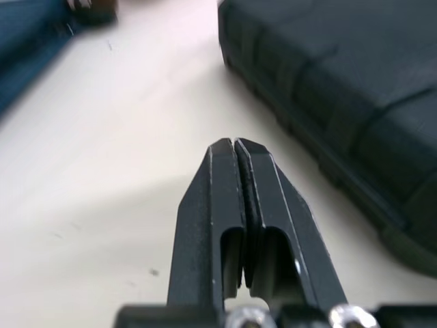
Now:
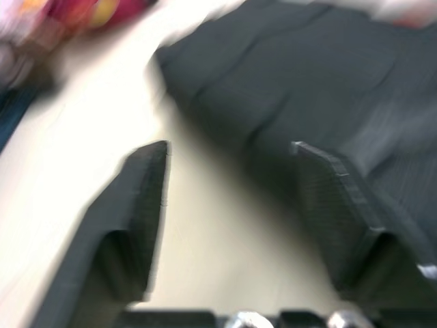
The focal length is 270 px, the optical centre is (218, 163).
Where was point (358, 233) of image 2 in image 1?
on the gripper
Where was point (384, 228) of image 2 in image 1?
on the gripper
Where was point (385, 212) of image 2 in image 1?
on the gripper
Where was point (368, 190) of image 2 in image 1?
on the gripper
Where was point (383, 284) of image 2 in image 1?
on the gripper
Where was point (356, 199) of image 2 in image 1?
on the gripper
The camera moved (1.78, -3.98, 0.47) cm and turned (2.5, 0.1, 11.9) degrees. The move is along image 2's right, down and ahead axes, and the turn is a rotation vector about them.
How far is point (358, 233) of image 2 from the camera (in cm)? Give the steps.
Match in image 1: it moves with the camera, so can't triangulate
Depth by eye: about 6.1 cm
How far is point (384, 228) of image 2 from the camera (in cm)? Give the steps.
Match in image 1: it moves with the camera, so can't triangulate
Depth by eye: about 5.7 cm
